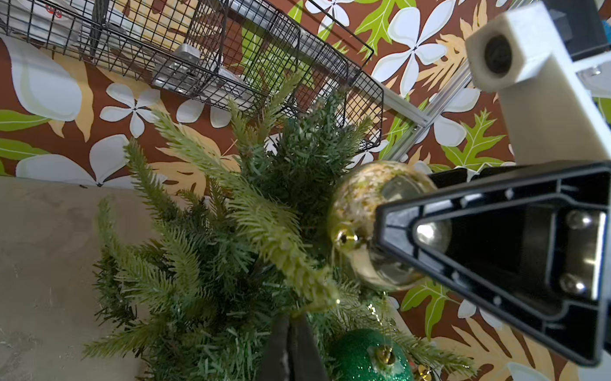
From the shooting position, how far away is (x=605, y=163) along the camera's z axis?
0.103 m

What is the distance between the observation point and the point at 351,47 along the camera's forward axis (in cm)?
57.6

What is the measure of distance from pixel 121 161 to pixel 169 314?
409mm

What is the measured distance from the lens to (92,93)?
417 mm

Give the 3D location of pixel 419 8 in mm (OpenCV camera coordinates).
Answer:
(235, -353, 591)

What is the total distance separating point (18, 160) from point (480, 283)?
0.610 metres

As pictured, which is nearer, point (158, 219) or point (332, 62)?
point (158, 219)

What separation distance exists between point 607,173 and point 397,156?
84.0 cm

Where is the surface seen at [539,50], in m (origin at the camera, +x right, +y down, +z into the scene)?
(0.104, -0.059, 0.132)

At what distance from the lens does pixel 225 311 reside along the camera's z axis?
227 millimetres

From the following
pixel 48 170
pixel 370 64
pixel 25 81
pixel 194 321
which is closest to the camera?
pixel 194 321

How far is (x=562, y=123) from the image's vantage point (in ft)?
0.458

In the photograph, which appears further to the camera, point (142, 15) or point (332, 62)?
point (332, 62)

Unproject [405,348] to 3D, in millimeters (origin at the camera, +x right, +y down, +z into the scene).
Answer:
(74, 110, 232)

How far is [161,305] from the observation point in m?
0.210

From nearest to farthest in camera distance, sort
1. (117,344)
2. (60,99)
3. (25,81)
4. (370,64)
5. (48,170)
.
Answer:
(117,344) < (25,81) < (60,99) < (48,170) < (370,64)

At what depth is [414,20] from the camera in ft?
1.987

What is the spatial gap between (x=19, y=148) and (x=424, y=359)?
1.921 feet

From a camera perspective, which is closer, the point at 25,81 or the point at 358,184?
the point at 358,184

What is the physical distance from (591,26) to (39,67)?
0.547 meters

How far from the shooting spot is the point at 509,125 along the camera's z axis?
6.51 inches

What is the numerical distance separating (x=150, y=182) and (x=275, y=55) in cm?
35.6

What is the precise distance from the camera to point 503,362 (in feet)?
2.323
